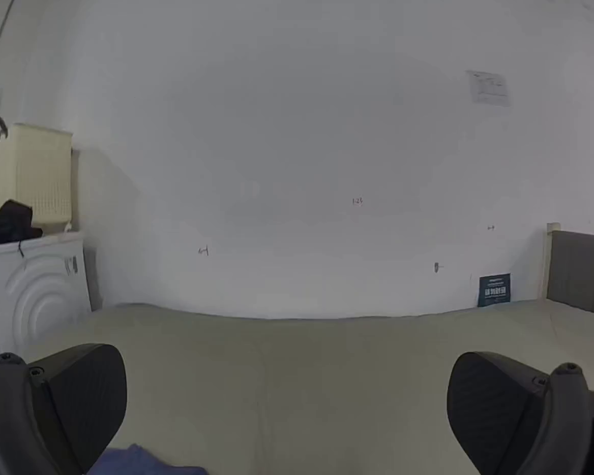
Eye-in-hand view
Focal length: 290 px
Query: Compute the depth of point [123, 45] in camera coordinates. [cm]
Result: Estimated at 110.1 centimetres.
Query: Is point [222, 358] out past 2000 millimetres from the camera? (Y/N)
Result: N
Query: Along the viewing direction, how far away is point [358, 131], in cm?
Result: About 108.4 centimetres.
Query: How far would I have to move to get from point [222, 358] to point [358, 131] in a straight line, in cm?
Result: About 95.2 centimetres.
